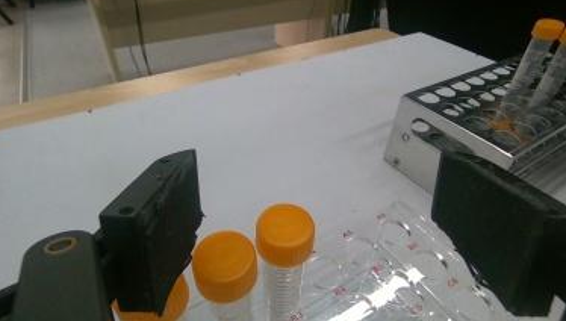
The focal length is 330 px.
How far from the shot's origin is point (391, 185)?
0.306 metres

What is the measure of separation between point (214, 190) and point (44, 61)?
2.437 m

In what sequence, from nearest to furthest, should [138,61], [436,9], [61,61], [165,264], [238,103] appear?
1. [165,264]
2. [238,103]
3. [436,9]
4. [138,61]
5. [61,61]

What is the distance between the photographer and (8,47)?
2259mm

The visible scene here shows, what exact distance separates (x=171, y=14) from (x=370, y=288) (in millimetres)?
1562

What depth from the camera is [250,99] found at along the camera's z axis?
0.421 meters

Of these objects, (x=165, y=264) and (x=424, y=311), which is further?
(x=424, y=311)

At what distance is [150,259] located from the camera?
0.229 feet

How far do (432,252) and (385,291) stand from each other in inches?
1.39

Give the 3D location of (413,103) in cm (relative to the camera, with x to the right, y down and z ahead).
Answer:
(11.2, -4.9, 28.2)

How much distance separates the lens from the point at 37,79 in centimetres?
190.6

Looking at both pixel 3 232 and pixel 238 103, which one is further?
pixel 238 103

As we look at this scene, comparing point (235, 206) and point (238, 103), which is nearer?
point (235, 206)

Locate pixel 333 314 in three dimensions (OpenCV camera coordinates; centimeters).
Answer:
(2.2, 6.7, 14.3)

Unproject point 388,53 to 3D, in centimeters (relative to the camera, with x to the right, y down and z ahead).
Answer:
(17.7, -17.9, 55.3)

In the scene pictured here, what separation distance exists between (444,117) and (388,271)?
0.157m

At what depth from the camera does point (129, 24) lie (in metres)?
1.375

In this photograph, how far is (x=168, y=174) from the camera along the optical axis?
3.25 inches

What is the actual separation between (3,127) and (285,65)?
0.370m

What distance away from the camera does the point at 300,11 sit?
1713mm

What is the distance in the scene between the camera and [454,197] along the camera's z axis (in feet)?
0.292

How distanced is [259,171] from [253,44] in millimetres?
2216

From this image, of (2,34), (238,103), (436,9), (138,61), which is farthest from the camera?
(2,34)
